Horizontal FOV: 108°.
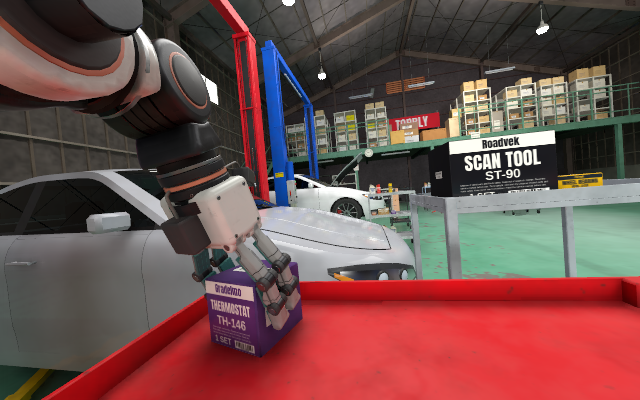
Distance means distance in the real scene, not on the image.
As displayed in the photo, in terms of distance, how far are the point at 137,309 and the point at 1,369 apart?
1.629m

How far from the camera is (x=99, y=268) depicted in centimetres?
129.9

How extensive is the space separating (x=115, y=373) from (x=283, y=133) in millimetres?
4842

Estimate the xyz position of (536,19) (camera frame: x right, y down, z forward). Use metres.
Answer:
(10.426, -8.692, 11.331)

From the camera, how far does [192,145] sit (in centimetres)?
20.8

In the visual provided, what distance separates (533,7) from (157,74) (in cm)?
1688.8

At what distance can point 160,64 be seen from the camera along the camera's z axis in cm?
18.0

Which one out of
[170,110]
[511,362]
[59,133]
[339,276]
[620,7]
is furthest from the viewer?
[620,7]

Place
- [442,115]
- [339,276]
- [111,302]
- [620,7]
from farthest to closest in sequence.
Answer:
[442,115] > [620,7] > [111,302] > [339,276]

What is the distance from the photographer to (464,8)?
38.221 ft

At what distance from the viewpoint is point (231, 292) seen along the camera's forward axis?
267 mm

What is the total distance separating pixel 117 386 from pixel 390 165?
56.554 ft

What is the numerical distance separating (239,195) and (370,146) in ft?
41.706

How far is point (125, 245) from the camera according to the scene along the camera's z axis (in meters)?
1.294

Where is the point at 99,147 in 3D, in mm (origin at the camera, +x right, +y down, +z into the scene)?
(-5131, -1222, 5475)

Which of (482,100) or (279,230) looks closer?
(279,230)

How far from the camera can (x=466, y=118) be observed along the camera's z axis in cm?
1213.1

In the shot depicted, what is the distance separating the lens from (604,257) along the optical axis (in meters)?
2.904

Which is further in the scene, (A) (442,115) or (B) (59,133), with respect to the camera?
(A) (442,115)

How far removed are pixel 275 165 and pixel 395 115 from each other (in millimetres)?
14035

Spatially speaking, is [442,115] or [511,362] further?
[442,115]

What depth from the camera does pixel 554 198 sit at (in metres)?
0.587

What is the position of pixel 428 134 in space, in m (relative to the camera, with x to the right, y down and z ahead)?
(5.472, -3.303, 11.865)
